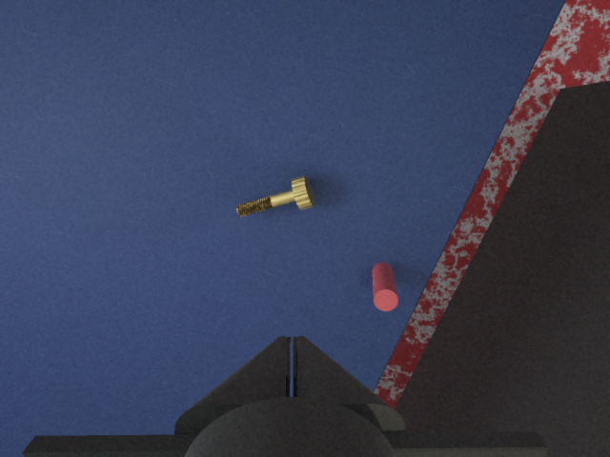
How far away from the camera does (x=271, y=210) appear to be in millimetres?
482

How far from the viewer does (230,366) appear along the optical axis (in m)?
0.555

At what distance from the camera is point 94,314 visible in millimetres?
566

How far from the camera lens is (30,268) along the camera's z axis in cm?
56.1

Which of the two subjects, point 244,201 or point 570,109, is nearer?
point 244,201

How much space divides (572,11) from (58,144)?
114.8 centimetres

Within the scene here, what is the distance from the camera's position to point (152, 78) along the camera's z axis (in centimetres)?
45.9

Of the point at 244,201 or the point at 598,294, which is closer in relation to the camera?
the point at 244,201

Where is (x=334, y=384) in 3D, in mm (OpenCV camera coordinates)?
(8, 45, 111)

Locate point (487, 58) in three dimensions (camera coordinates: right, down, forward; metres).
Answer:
(0.192, -0.179, 0.402)

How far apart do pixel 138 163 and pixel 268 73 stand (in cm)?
20.3

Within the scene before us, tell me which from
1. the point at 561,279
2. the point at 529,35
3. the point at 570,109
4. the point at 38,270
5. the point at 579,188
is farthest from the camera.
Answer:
the point at 570,109

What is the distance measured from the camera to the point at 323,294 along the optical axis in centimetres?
50.2

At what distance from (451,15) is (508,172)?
779mm

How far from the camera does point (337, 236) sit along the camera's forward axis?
478 mm

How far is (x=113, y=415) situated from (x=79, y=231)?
307mm

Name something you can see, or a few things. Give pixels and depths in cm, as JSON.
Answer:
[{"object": "bolt", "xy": [296, 194], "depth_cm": 43.2}, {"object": "cylinder", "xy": [384, 288], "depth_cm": 40.5}]

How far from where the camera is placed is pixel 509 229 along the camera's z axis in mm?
972
